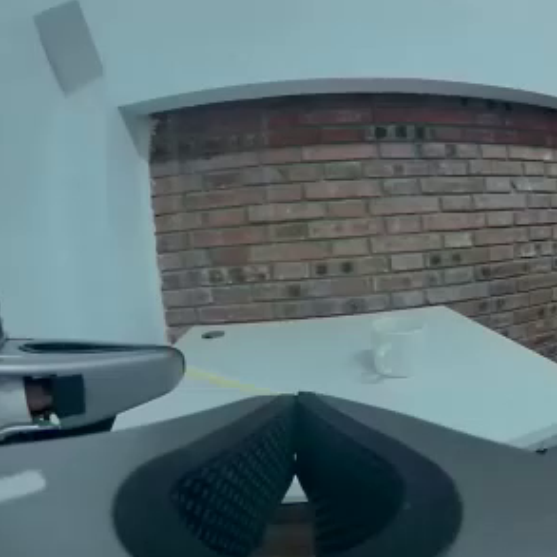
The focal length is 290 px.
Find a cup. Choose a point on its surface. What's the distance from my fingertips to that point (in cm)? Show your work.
Where the fingertips would meet: at (281, 397), depth ≈ 10.7 cm
Cup: at (400, 339), depth ≈ 46.1 cm
Forward = object depth - fingertip depth = 46.1 - 10.7 = 35.4 cm
Right of the fingertips ≈ 17.6 cm
Down from the fingertips ≈ 7.8 cm
Distance = √(forward² + right² + down²) = √(35.4² + 17.6² + 7.8²) = 40.3 cm
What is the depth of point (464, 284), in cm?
87.3
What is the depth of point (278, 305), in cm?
86.9
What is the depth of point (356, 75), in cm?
67.6
